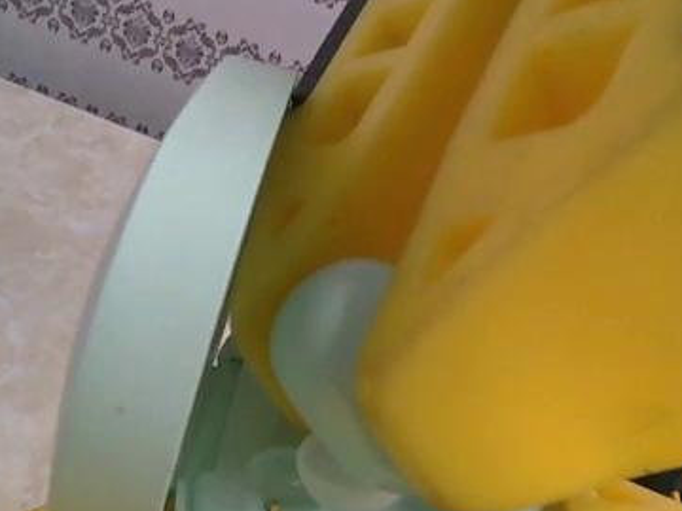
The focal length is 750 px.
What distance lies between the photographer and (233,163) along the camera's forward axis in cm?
6.6

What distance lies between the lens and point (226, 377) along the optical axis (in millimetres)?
81

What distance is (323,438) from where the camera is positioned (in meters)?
0.07

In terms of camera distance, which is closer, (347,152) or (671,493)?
(347,152)

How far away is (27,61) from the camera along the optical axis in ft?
2.70

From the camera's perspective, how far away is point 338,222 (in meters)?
0.07

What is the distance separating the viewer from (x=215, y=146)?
0.07m

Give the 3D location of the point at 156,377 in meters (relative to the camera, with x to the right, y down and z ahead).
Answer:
(-0.015, 0.010, 0.062)

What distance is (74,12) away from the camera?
0.79 metres

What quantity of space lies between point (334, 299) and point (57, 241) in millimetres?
551

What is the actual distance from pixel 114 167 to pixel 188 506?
64.7 centimetres

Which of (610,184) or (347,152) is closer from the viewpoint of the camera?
(610,184)

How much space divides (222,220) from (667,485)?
542 millimetres

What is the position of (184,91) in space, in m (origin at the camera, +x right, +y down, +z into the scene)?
(-0.168, -0.177, 0.807)

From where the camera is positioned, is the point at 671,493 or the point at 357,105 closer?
the point at 357,105

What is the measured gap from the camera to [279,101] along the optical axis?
72mm

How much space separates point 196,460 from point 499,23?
0.185 feet
